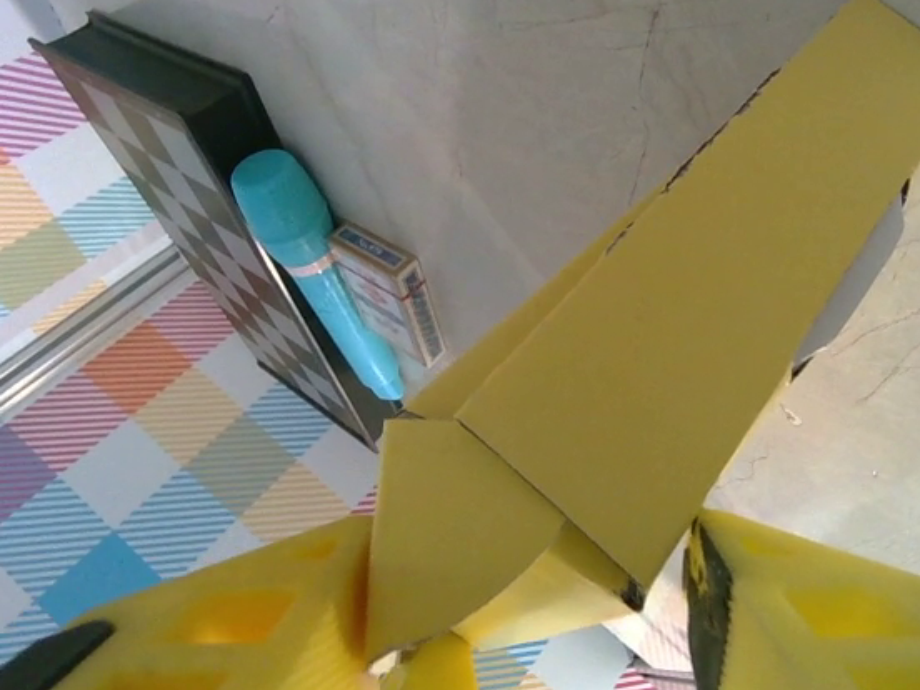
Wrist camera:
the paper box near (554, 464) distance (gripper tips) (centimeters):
2.0
